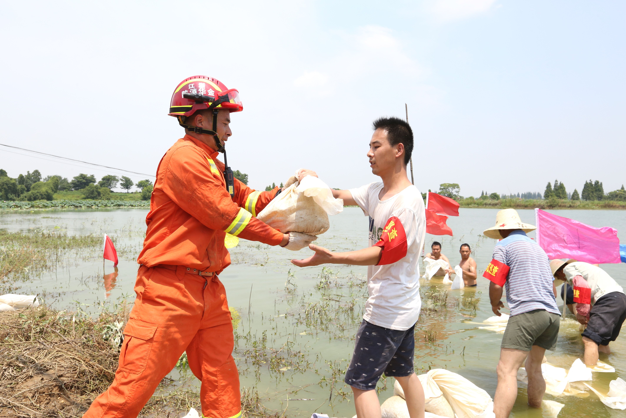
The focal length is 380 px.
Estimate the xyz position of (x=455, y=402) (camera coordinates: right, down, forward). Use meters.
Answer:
(1.16, 1.58, 3.09)

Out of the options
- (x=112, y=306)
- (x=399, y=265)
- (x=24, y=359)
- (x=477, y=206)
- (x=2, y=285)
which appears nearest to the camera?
(x=399, y=265)

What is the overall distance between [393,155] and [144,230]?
68.2ft

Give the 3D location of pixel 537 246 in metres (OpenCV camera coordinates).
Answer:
(2.02, 0.33, 3.41)

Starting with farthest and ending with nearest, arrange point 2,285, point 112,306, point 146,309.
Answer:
1. point 2,285
2. point 112,306
3. point 146,309

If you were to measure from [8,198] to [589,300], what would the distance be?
97.9m

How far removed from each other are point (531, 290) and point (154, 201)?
309 centimetres

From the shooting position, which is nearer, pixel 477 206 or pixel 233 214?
pixel 233 214

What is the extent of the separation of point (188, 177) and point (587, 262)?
5.57 meters

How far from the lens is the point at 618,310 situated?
4441 millimetres

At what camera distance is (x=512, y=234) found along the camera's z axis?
3.57 m

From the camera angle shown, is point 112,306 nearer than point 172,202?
No

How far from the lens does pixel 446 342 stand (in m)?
5.30

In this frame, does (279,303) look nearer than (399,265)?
No

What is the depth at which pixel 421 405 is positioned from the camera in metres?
2.59

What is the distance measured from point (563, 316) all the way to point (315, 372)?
4270mm

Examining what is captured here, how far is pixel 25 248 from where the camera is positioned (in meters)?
12.1

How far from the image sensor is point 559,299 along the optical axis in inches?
295

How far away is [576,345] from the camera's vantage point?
519cm

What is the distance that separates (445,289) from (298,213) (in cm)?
733

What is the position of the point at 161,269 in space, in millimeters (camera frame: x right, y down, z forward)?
(-856, 341, 2146)

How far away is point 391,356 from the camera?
2.43m

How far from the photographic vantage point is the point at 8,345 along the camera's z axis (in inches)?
136
